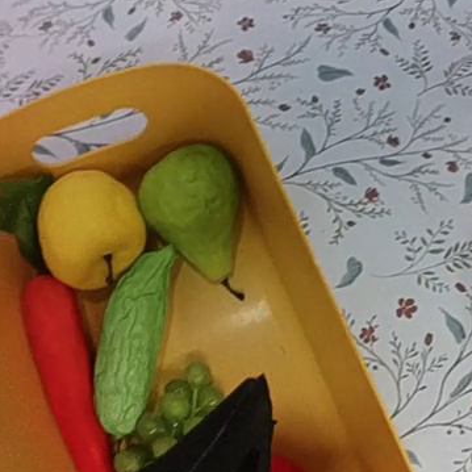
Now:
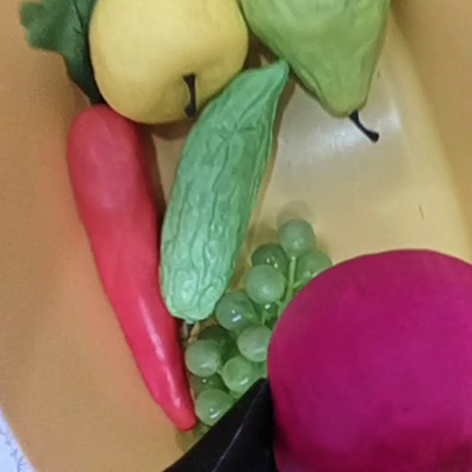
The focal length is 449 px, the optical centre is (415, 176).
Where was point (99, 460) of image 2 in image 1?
out of view
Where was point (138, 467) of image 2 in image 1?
out of view
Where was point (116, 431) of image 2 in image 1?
out of view
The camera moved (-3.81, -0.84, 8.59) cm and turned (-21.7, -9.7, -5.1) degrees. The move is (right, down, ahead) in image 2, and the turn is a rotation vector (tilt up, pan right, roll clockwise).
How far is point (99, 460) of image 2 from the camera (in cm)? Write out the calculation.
Same point in image 1: out of view, so can't triangulate
Depth: about 13.2 cm
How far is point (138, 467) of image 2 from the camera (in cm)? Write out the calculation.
Same point in image 1: out of view, so can't triangulate
Depth: about 15.4 cm
